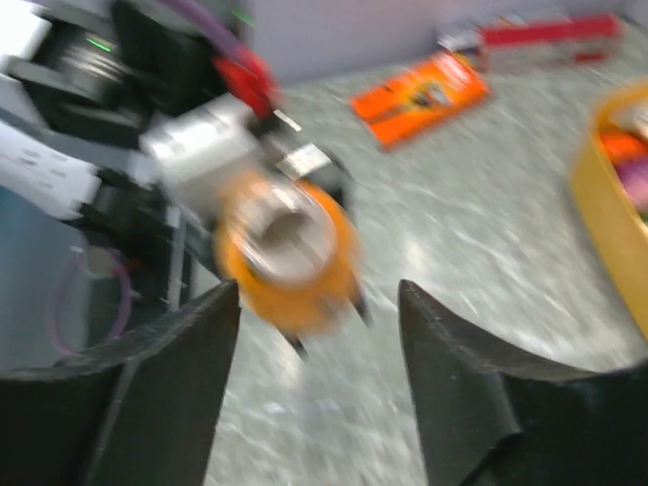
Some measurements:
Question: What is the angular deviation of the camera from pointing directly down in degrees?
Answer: 26

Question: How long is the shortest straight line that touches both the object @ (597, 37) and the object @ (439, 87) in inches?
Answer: 0.7

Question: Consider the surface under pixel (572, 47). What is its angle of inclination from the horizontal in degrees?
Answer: 86

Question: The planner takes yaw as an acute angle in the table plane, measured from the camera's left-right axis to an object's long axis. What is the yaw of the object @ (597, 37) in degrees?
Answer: 5

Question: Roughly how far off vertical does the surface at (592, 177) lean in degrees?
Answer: 9

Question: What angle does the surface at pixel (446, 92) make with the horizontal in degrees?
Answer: 0

